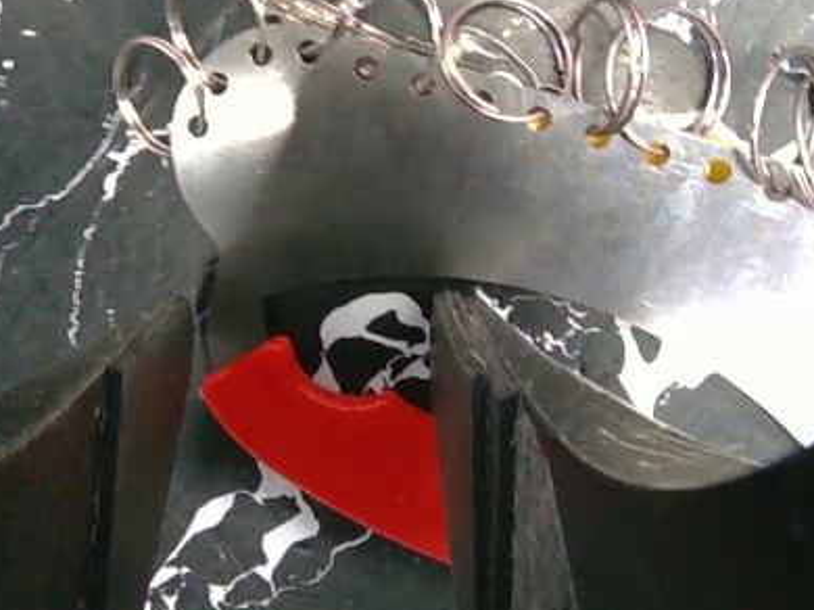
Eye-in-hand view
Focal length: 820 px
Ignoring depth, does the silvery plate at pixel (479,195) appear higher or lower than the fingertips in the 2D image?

higher

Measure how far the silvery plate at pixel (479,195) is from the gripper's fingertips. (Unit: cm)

about 4 centimeters

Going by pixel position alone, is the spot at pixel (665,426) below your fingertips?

yes

